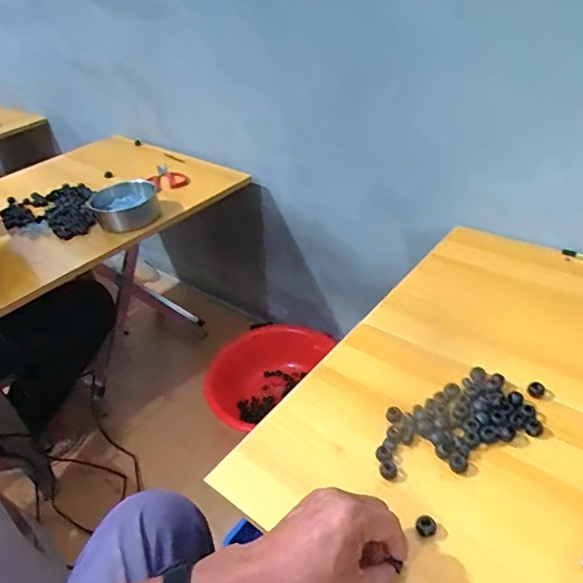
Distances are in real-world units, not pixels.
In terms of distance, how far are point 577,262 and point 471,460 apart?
14.96 inches

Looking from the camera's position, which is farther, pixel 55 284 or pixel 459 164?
pixel 459 164

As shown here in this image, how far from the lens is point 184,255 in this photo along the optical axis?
1.596 meters

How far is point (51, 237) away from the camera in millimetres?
927

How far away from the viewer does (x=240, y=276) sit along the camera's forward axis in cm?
173.4

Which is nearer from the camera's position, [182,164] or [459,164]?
[459,164]

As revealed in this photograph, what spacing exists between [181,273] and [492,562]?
1387mm

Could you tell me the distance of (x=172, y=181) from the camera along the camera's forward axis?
1078 mm

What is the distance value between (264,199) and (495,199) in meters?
0.505

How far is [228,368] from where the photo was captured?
113.8 cm

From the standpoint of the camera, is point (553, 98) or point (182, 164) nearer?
point (553, 98)

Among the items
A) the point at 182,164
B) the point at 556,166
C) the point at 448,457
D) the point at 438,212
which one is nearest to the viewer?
the point at 448,457

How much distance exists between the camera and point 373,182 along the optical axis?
3.345 feet

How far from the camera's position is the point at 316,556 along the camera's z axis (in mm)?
346

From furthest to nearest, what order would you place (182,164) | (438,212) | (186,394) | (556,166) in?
(186,394), (182,164), (438,212), (556,166)

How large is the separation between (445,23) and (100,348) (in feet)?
2.983

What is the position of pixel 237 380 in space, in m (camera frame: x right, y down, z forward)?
(-0.128, 0.209, 1.151)

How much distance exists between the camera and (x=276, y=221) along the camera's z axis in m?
1.199

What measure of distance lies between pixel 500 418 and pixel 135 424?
3.293 feet

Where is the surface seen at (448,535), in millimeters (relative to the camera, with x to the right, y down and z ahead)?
(135, 211, 424)

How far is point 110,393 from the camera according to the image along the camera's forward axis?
1212mm

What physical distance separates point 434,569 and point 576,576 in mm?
111

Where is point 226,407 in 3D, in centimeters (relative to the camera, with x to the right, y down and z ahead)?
(-15.2, 27.1, 115.1)
